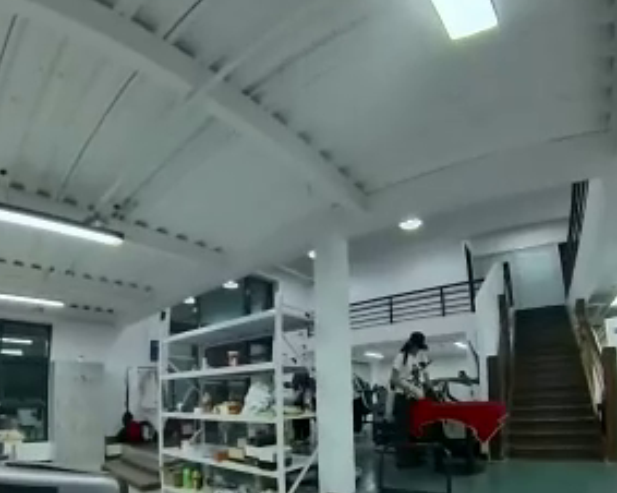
1. I'm wondering how far point column 600, row 299 is from point column 51, row 413. Give it in m. Leave out the unit.
9.95
2. Find the distance between point column 138, row 465 and the camera. Give it in m. Leave out the unit.
4.15
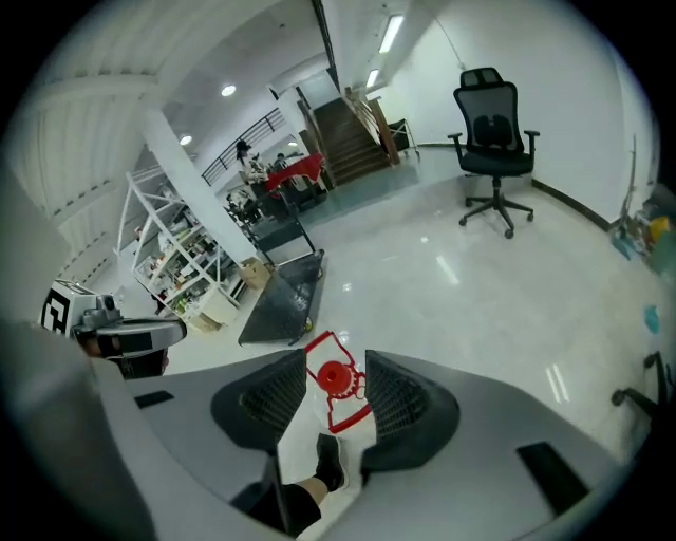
3. I'm wondering how far point column 369, row 311 is from point column 269, row 187. Give it in m. Leave out the unit.
2.35
4. Find the distance between point column 310, row 157 and the camera. Give it in m. Leave out the unit.
2.02
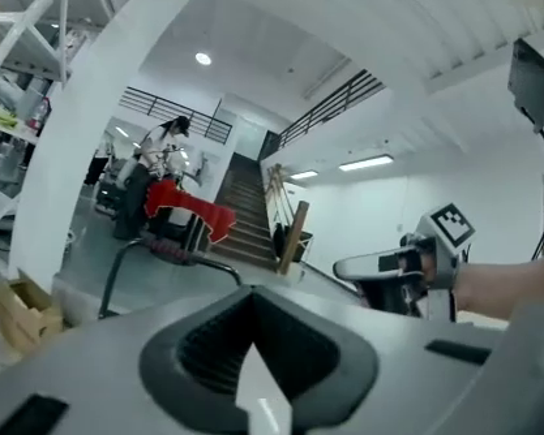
5. I'm wondering how far point column 148, row 168 is from point column 322, row 266. Give it in m. Leave out the unit.
3.86
6. Find the distance between point column 422, row 180 and the camera. Give it in m. Leave out the unit.
2.69
